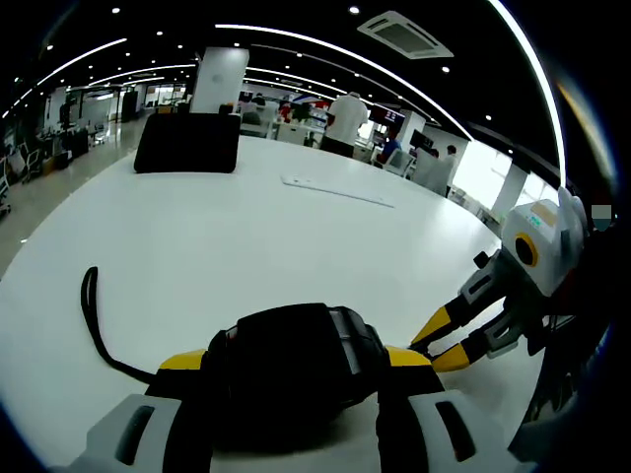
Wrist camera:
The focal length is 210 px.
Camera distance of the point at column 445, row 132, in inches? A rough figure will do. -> The camera is 179 inches from the point at column 445, row 132.
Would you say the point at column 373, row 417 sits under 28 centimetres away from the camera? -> Yes.
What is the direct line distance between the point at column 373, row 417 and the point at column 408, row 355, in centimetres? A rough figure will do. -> The distance is about 8 centimetres.
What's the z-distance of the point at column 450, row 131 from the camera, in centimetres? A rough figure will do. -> Somewhere near 437 centimetres.
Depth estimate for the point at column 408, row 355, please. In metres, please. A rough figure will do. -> I'd say 0.09 metres.
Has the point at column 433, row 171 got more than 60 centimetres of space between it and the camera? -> Yes.
